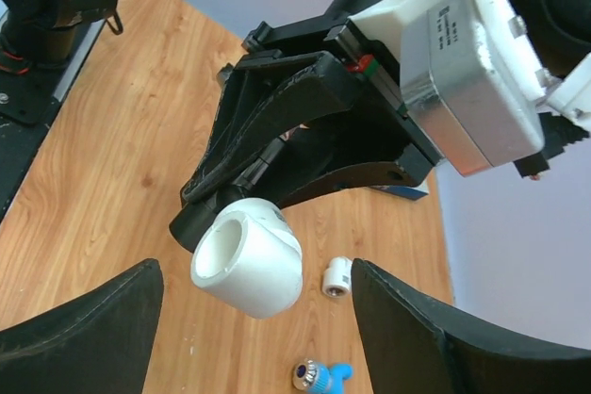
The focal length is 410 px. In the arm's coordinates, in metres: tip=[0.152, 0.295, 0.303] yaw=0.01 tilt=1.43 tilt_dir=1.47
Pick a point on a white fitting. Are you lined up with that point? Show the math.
White fitting: at (246, 256)
Going straight down, the gripper lands at: (227, 282)
Gap right in the picture: about 0.004 m
Gap up in the picture: about 0.010 m
Picture right, in the arm's axes = (cos(yaw), sin(yaw)) = (cos(0.01), sin(0.01)) = (1.000, 0.010)
Picture up, in the arm's axes = (-sin(yaw), cos(yaw)) = (-0.010, 1.000)
Move = gap right * picture right + gap up * picture up = 0.004 * (1.000, 0.010) + 0.010 * (-0.010, 1.000) = (0.004, 0.010) m
New position = tip + move = (0.152, 0.295) + (0.004, 0.010) = (0.156, 0.305) m
Distance to move = sqrt(0.004^2 + 0.010^2) = 0.011 m
Lined up (within 0.02 m)? 0.011 < 0.02, so yes
